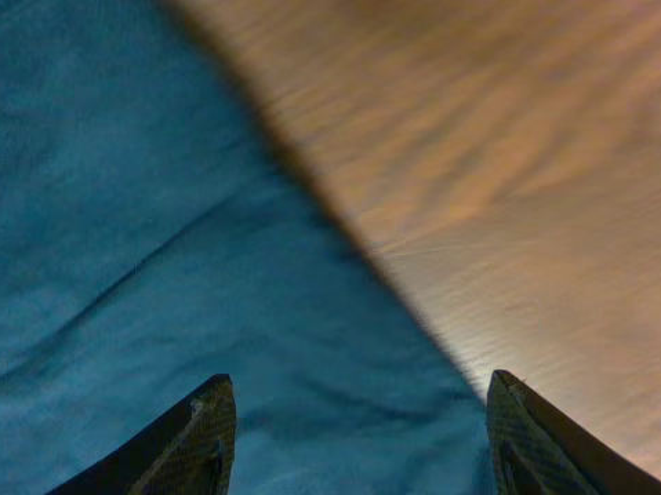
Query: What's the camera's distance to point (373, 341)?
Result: It's 0.234 m away.
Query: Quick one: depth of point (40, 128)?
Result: That's 0.232 m.
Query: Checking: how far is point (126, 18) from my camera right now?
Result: Depth: 0.218 m.
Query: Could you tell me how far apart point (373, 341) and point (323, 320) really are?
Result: roughly 0.028 m
